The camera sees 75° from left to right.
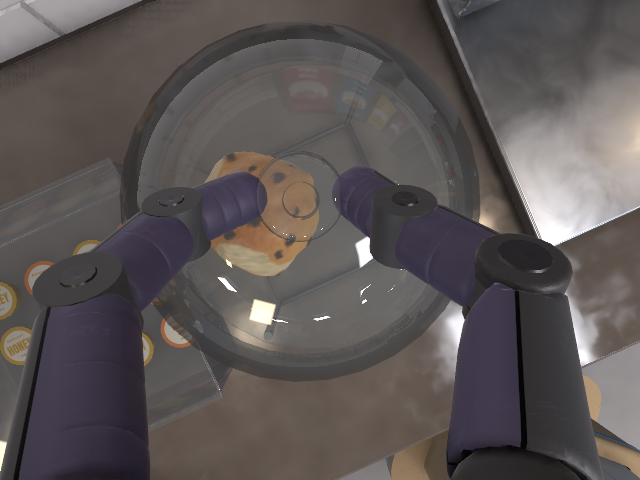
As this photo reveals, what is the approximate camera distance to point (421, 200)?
111 millimetres

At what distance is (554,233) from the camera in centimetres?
47.8

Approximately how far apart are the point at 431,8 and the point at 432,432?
0.505 m

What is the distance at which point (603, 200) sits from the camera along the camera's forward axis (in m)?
0.478

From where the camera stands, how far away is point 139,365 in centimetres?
7.8

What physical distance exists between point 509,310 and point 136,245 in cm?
8.2

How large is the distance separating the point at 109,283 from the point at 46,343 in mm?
16

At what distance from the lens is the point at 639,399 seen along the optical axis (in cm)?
138.2

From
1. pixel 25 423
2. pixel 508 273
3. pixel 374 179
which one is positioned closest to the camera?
pixel 25 423

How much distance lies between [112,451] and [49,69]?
1.814ft

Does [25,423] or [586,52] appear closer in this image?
[25,423]

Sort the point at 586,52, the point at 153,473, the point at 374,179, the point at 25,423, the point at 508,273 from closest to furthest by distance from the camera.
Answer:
the point at 25,423
the point at 508,273
the point at 374,179
the point at 586,52
the point at 153,473

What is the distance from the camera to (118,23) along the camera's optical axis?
1.571ft

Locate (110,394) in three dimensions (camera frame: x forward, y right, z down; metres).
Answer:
(0.066, -0.033, 0.025)

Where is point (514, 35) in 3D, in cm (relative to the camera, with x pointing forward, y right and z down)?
(46.7, 21.7, -22.9)

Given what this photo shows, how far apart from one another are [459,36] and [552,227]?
0.786 ft

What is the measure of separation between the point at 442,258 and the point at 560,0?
51.8 cm

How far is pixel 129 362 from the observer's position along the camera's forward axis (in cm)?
7.5

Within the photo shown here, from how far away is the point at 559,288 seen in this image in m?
0.083

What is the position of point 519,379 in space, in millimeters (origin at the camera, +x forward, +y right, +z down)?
(64, 31, 21)

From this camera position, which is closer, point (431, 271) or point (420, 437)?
point (431, 271)

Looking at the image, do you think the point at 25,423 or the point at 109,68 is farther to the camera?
the point at 109,68

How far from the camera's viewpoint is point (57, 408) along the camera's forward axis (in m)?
0.062
